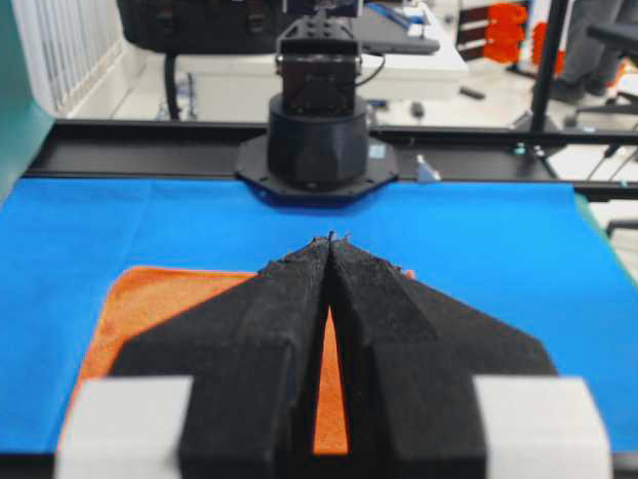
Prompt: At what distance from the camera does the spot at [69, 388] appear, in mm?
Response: around 518 mm

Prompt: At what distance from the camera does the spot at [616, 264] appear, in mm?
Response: around 679 mm

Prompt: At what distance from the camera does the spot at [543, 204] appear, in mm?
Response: around 783 mm

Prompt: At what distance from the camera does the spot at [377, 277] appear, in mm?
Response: around 116 mm

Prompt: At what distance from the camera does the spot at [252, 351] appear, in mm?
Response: around 80 mm

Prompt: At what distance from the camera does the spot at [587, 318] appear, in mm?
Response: around 603 mm

